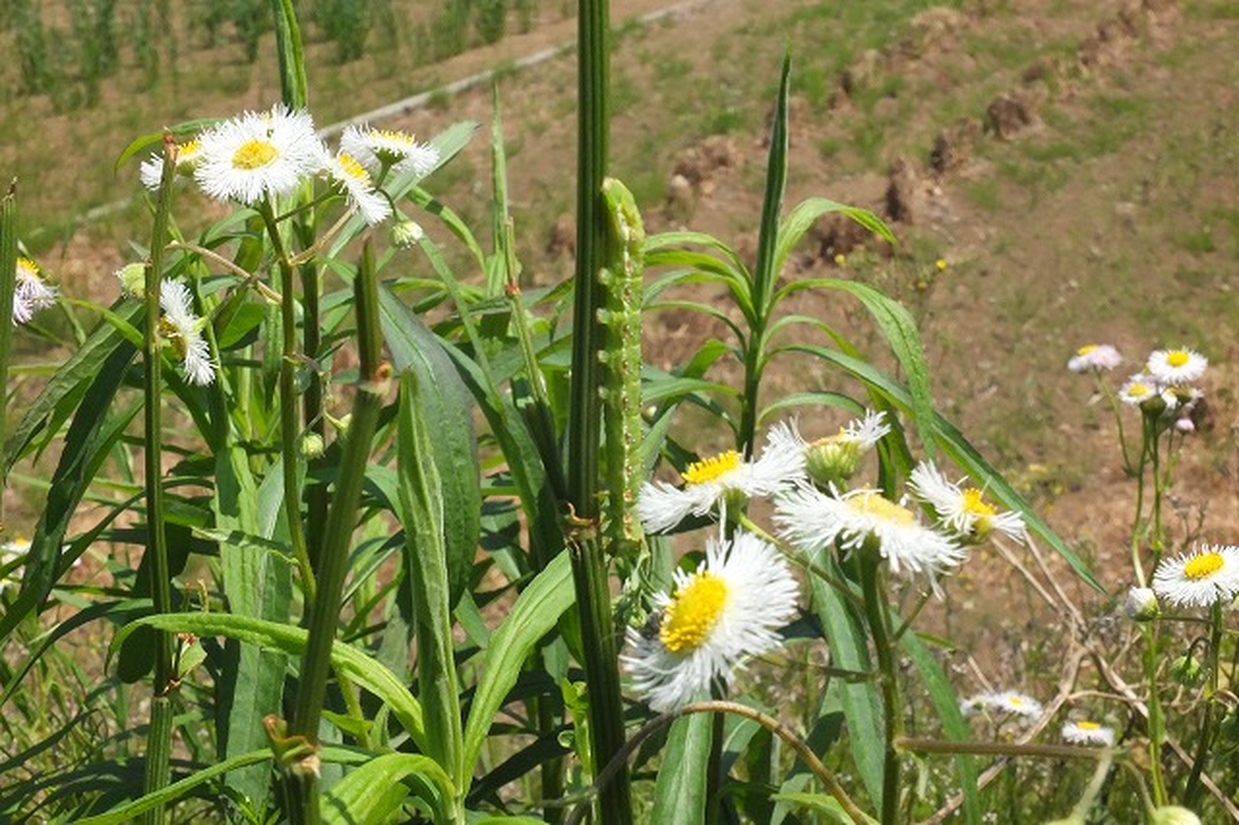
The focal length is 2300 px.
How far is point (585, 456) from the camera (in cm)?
27.2
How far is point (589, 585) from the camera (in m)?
0.274
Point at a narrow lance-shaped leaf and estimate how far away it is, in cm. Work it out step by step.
Location: (430, 581)
Endpoints: (407, 372), (457, 783)
Apparent size = sqrt((457 - 407)^2 + (783 - 372)^2) = 414 px
True size: about 5.4 cm
Distance = focal length * true size / apparent size = 2300 * 5.4 / 414 = 30.0 cm
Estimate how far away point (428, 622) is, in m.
0.312
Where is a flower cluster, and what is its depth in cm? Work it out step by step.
Location: (800, 533)
Endpoints: (630, 634), (936, 471)
Apparent size = sqrt((936 - 630)^2 + (634 - 471)^2) = 347 px
True size: about 4.7 cm
Distance = focal length * true size / apparent size = 2300 * 4.7 / 347 = 31.2 cm
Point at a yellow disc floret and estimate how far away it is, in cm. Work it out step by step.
Location: (694, 612)
Endpoints: (668, 649), (717, 578)
Apparent size = sqrt((717 - 668)^2 + (649 - 578)^2) = 86 px
True size: about 1.1 cm
Distance = focal length * true size / apparent size = 2300 * 1.1 / 86 = 29.4 cm
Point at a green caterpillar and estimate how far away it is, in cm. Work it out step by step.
Location: (622, 368)
Endpoints: (614, 179), (622, 558)
Apparent size = sqrt((622 - 614)^2 + (558 - 179)^2) = 379 px
True size: about 4.5 cm
Distance = focal length * true size / apparent size = 2300 * 4.5 / 379 = 27.3 cm
